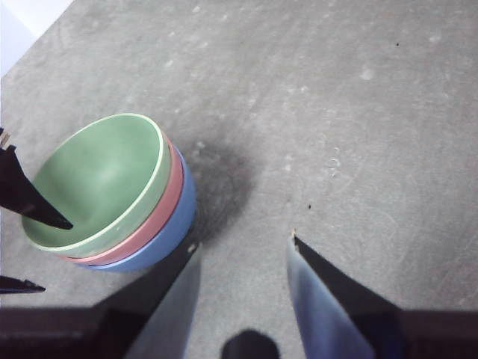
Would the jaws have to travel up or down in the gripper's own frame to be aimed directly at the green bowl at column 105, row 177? down
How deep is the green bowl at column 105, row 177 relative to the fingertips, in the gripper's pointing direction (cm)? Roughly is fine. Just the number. 24
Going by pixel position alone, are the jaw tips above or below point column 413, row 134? below
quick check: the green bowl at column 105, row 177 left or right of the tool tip left
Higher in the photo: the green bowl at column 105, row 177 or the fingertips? the green bowl at column 105, row 177
